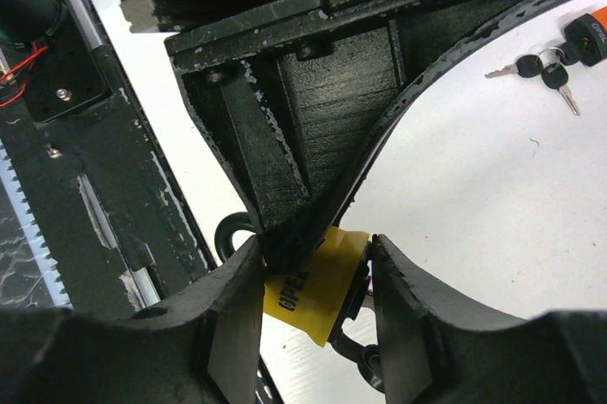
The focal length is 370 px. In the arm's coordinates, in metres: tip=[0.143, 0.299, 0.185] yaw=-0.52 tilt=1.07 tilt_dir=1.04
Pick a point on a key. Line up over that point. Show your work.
Key: at (554, 76)
Where the gripper would land: (319, 241)
Gap right in the image ≈ 0.222 m
Gap up in the image ≈ 0.169 m
Image right, in the arm's axes = (cos(yaw), sin(yaw)) = (cos(-0.52), sin(-0.52)) = (0.868, -0.497)
Image up, in the arm's axes = (-sin(yaw), cos(yaw)) = (0.497, 0.868)
Move = gap right · image right + gap up · image up = 0.222 · (0.868, -0.497) + 0.169 · (0.497, 0.868) = (0.277, 0.036) m
Goal = tip + move = (0.143, 0.299) + (0.277, 0.036) = (0.420, 0.335) m
Distance to move = √(0.277² + 0.036²) = 0.279 m
Lined up before the move (within 0.02 m)? 0.279 ≥ 0.02, so no
